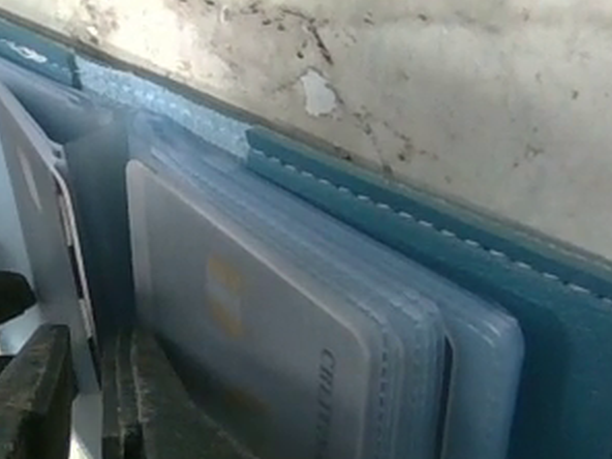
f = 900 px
[request] Depth difference? pixel [11, 265] vs. pixel [433, 404].
[reply] 86 millimeters
[request] Seen from the camera, which is farther off, pixel [100, 249] or pixel [19, 222]?
[reply] pixel [19, 222]
[request] What's the as-the-crow-flies distance from pixel [38, 232] to pixel [19, 222]?
[reply] 15 millimeters
[request] Judging from the image, how far is pixel [385, 373] from pixel [433, 404]?
[reply] 8 millimeters
[request] Which is nearer to us in this shot, pixel [385, 373] or pixel [240, 34]?
[reply] pixel [385, 373]
[request] How far apart, point to point, are pixel [100, 249] and pixel [240, 34]?
[reply] 45 millimeters
[request] Is pixel [38, 232] out past 390 millimeters from the camera? (Y/N)
[reply] N
